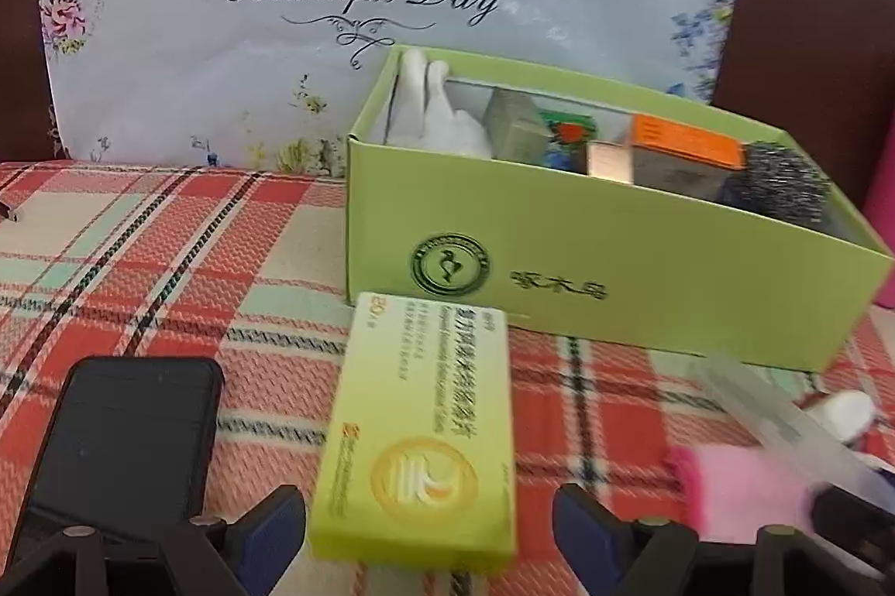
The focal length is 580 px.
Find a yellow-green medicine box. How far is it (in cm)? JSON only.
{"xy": [421, 442], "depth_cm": 20.1}
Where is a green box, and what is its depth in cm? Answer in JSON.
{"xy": [614, 264], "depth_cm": 24.8}
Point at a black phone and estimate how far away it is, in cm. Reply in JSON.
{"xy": [126, 442], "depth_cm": 19.9}
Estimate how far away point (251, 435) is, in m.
0.219
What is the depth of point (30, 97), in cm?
34.8
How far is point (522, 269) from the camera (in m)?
0.256
